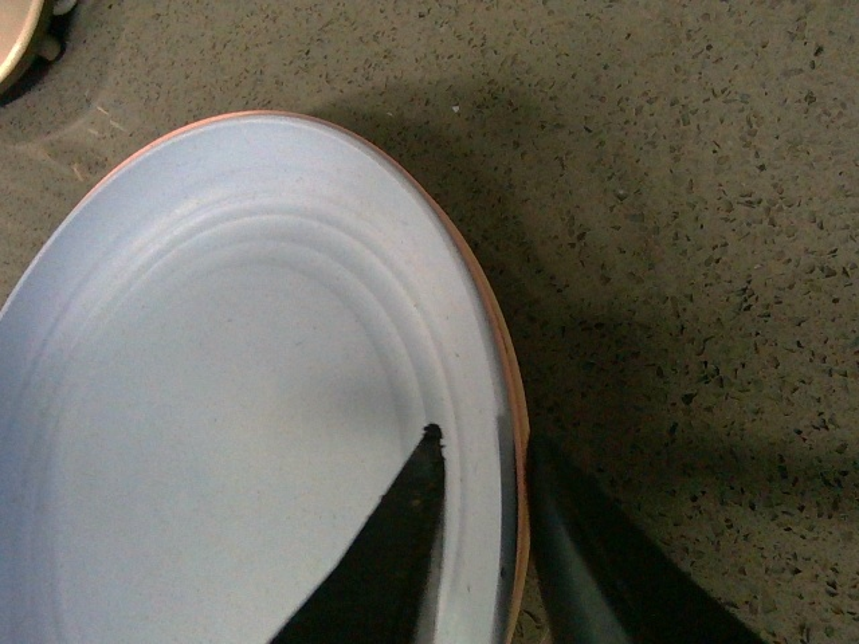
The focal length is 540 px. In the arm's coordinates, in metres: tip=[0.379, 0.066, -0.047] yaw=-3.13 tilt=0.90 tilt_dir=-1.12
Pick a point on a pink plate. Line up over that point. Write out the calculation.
Pink plate: pixel (499, 336)
Spot straight below the gripper: (479, 449)
Gap right in the image ≈ 0.003 m
Gap up in the image ≈ 0.023 m
Image right, in the arm's axes = (cos(yaw), sin(yaw)) = (cos(-3.13), sin(-3.13)) = (-1.000, -0.012)
Image up, in the arm's axes = (-sin(yaw), cos(yaw)) = (0.012, -1.000)
Move = gap right × image right + gap up × image up = 0.003 × (-1.000, -0.012) + 0.023 × (0.012, -1.000) = (-0.003, -0.023) m
Goal = tip + move = (0.379, 0.066) + (-0.003, -0.023) = (0.376, 0.043) m
Length of the move = √((-0.003)² + (-0.023)²) = 0.023 m
Already lined up (within 0.02 m)? 0.023 ≥ 0.02, so no
